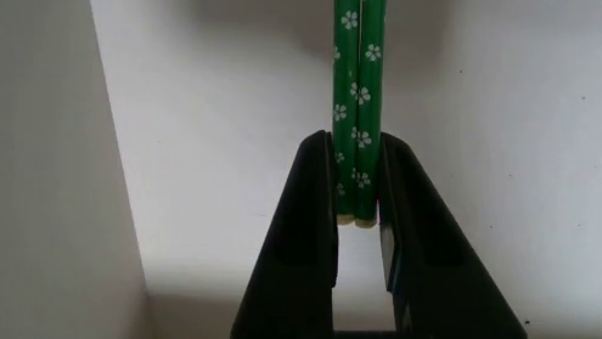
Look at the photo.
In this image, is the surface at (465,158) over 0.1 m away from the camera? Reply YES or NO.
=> YES.
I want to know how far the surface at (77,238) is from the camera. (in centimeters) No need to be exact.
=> 18 cm.
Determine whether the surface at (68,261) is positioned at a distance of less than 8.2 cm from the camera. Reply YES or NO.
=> NO.
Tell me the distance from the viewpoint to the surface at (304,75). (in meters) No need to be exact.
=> 0.16 m.
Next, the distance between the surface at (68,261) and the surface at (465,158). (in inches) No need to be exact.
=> 7 in.
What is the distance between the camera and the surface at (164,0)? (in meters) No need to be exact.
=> 0.15 m.
